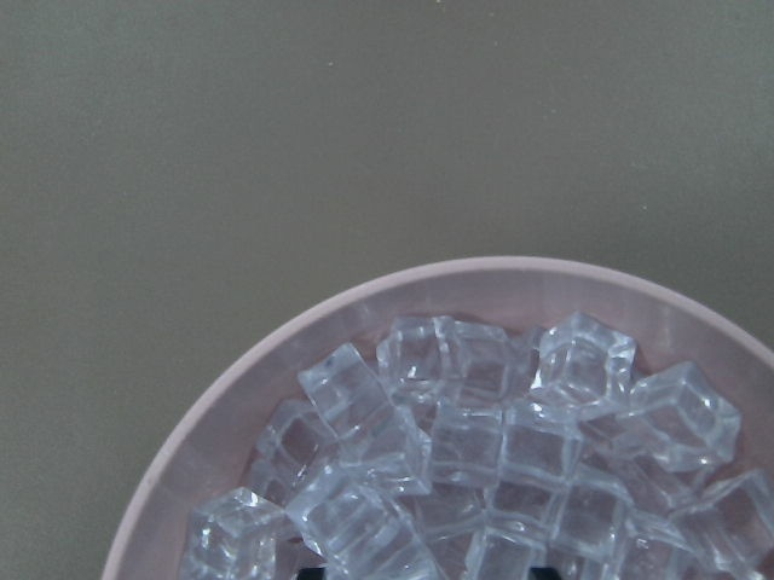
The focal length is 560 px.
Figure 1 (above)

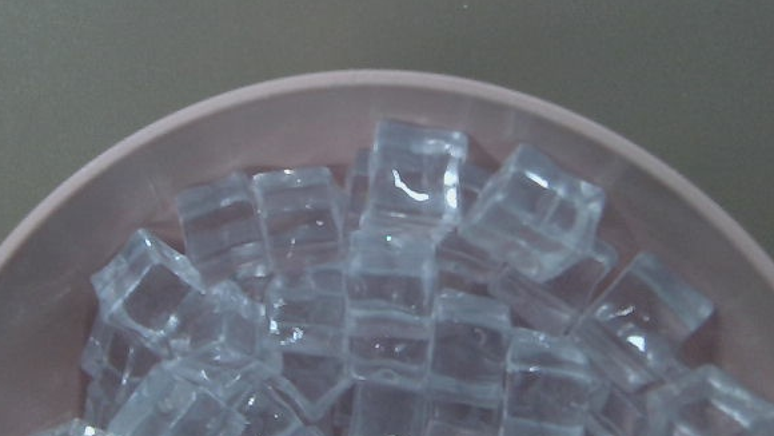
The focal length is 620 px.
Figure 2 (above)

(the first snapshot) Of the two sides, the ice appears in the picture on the right.
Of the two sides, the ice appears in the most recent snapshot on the right.
